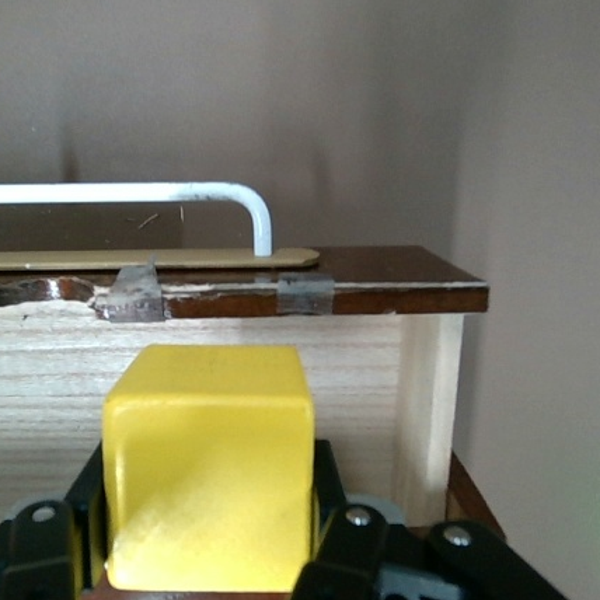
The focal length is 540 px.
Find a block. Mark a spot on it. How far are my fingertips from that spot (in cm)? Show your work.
Where the fingertips would meet: at (218, 468), depth ≈ 16.4 cm
Block: at (205, 424), depth ≈ 12.5 cm
Ahead = object depth − fingertip depth = 12.5 − 16.4 = -3.9 cm
Right of the fingertips ≈ 0.0 cm
Down from the fingertips ≈ -2.5 cm
Distance = √(ahead² + right² + down²) = √((-3.9)² + 0.0² + (-2.5)²) = 4.6 cm
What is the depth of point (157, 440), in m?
0.125
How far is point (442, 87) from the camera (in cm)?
35.5
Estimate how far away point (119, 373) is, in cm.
26.9
